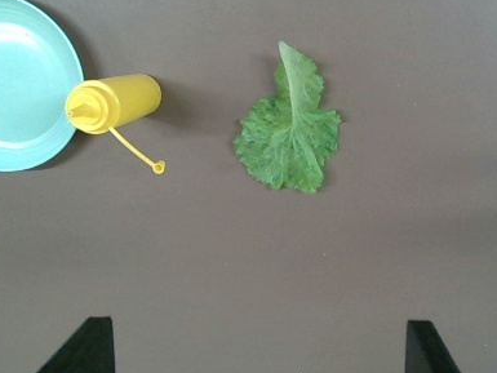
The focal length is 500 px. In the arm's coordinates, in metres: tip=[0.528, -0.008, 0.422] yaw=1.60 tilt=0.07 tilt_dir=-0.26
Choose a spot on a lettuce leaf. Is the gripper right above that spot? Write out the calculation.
Lettuce leaf: at (284, 145)
Where the gripper would land: (291, 138)
Error right in the picture ≈ -0.007 m
Error up in the picture ≈ -0.009 m
Picture right, in the arm's axes = (cos(yaw), sin(yaw)) = (cos(1.60), sin(1.60)) = (-0.029, 1.000)
Picture up, in the arm's axes = (-sin(yaw), cos(yaw)) = (-1.000, -0.029)
Move = error right * picture right + error up * picture up = -0.007 * (-0.029, 1.000) + (-0.009) * (-1.000, -0.029) = (0.009, -0.007) m
New position = tip + move = (0.528, -0.008) + (0.009, -0.007) = (0.537, -0.015) m
Length of the move = sqrt(0.009^2 + (-0.007)^2) = 0.011 m
Lined up (within 0.02 m)? 0.011 < 0.02, so yes
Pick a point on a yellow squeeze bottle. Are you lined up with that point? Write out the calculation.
Yellow squeeze bottle: at (101, 106)
Where the gripper would land: (291, 138)
Error right in the picture ≈ -0.160 m
Error up in the picture ≈ 0.051 m
Picture right, in the arm's axes = (cos(yaw), sin(yaw)) = (cos(1.60), sin(1.60)) = (-0.029, 1.000)
Picture up, in the arm's axes = (-sin(yaw), cos(yaw)) = (-1.000, -0.029)
Move = error right * picture right + error up * picture up = -0.160 * (-0.029, 1.000) + 0.051 * (-1.000, -0.029) = (-0.046, -0.161) m
New position = tip + move = (0.528, -0.008) + (-0.046, -0.161) = (0.482, -0.169) m
Length of the move = sqrt((-0.046)^2 + (-0.161)^2) = 0.167 m
Lined up (within 0.02 m)? 0.167 >= 0.02, so no
